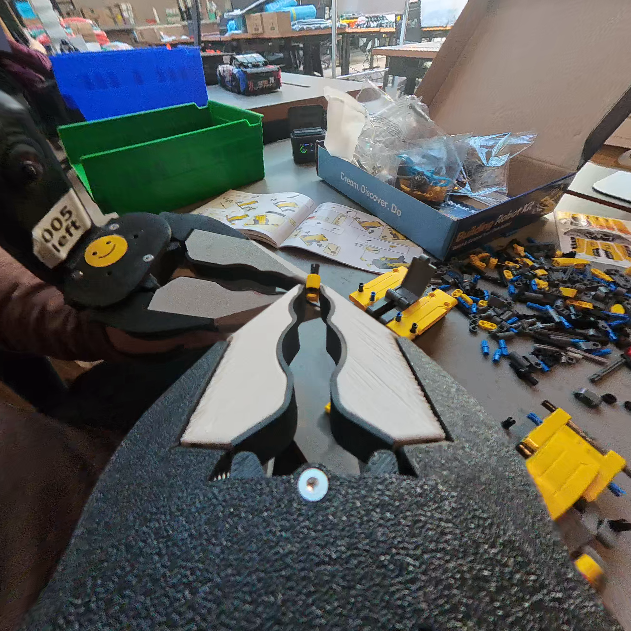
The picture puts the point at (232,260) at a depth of 16.6 cm.
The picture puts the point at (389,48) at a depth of 190.1 cm.
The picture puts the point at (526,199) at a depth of 33.0 cm.
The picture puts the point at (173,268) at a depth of 18.1 cm.
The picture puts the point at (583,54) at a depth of 36.5 cm.
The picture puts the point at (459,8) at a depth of 314.5 cm.
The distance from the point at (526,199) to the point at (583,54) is 24.4 cm.
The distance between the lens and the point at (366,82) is 33.9 cm.
